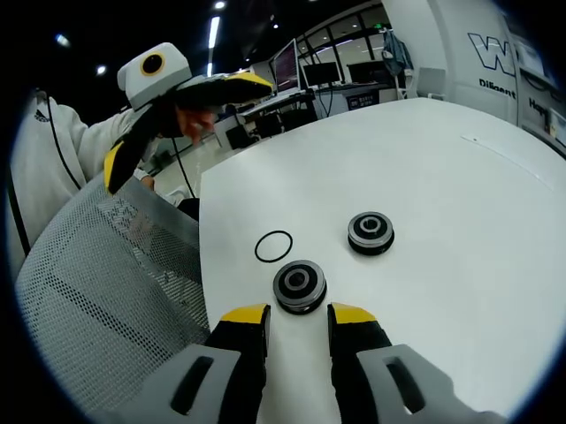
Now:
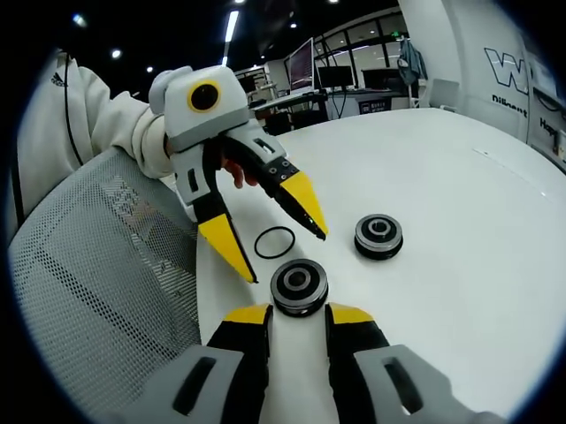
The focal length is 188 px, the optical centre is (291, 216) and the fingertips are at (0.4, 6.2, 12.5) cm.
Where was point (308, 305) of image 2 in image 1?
[308, 303]
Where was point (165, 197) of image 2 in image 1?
[164, 210]
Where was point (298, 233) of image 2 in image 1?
[295, 236]
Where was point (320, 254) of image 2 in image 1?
[316, 254]
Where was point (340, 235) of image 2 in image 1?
[334, 234]
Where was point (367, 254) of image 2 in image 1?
[360, 251]
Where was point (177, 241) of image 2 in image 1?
[179, 252]
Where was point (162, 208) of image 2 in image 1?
[162, 220]
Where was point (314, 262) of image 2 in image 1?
[312, 263]
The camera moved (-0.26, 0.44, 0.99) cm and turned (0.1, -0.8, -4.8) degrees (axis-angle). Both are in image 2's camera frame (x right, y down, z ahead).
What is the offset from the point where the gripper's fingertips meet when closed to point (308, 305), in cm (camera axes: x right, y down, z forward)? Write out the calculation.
Same point in image 1: (308, 303)
Lens distortion: small
Without the rotation = (308, 303) rotated by (-0.1, 0.8, 4.8) degrees = (303, 305)
Parallax in x = 303 − 308 = -5 px, too small to triangulate
Estimated depth ≈ 11.3 cm
Right of the camera ≈ 1.1 cm
Down from the camera ≈ 5.8 cm
Offset = (right, down, depth) − fingertips = (1.1, 5.8, 11.3) − (0.4, 6.2, 12.5) = (0.7, -0.4, -1.2) cm
Between the fingers? yes
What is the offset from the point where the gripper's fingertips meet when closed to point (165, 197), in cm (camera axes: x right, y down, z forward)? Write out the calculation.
Same point in image 1: (164, 210)
Lens distortion: too large to triangulate
Estimated depth ≈ 24.3 cm
Right of the camera ≈ -19.5 cm
Down from the camera ≈ -3.0 cm
Offset = (right, down, depth) − fingertips = (-19.5, -3.0, 24.3) − (0.4, 6.2, 12.5) = (-19.9, -9.2, 11.8) cm
Between the fingers? no
